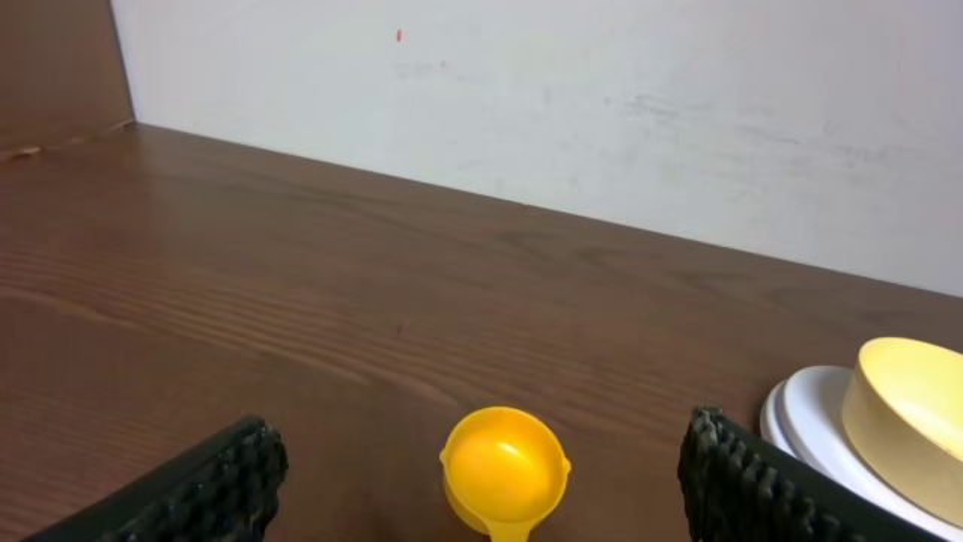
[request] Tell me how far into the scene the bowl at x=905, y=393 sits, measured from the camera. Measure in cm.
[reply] 31.2 centimeters
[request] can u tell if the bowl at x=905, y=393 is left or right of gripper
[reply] right
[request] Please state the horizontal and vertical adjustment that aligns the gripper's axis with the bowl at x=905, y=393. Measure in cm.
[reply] 27.1 centimeters to the right and 13.6 centimeters down
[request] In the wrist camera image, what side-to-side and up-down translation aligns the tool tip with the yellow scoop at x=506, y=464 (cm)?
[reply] 1.2 centimeters to the right and 14.4 centimeters down
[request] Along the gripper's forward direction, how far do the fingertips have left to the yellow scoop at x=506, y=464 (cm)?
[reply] 12.6 centimeters
